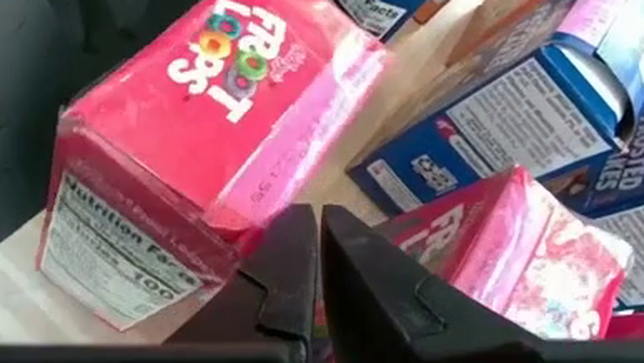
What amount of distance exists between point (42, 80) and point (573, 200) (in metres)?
0.327

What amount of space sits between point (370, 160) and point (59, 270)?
0.445ft

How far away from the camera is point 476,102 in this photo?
0.622 ft

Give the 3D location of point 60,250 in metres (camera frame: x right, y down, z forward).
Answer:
(-0.077, 0.020, 0.154)

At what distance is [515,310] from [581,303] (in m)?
0.019

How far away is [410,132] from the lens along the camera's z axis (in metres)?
0.219

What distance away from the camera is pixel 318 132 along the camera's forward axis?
115 millimetres

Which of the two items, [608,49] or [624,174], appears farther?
[624,174]

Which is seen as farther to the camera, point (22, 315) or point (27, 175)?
point (27, 175)

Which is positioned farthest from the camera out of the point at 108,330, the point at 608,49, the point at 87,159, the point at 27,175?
the point at 27,175

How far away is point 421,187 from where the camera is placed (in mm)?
234

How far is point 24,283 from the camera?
7.35 inches

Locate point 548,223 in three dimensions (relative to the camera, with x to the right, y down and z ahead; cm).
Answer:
(5.4, 1.0, 13.6)

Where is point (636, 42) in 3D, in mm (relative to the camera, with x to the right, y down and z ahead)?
(97, -43, 173)

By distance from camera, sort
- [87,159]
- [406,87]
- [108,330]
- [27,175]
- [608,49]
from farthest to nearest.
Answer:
[27,175]
[406,87]
[108,330]
[608,49]
[87,159]

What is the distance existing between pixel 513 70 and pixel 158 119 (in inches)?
4.70

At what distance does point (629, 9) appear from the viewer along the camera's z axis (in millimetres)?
180

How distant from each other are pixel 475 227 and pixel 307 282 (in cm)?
7.2

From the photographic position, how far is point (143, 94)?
0.102 meters

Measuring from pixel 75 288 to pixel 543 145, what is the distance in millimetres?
163

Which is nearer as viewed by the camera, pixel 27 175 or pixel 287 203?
pixel 287 203

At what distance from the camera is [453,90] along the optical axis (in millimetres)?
215

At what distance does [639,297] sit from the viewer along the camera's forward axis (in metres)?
0.198
